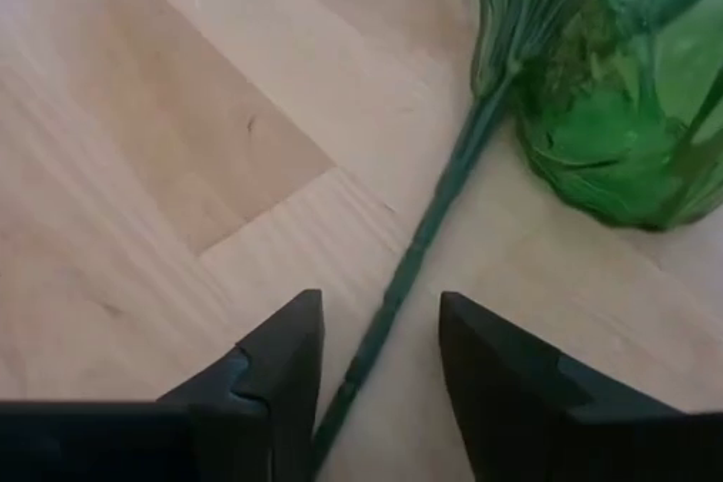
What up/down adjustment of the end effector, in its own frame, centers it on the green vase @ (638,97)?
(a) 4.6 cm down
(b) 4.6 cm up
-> b
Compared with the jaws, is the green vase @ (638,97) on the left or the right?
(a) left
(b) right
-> b
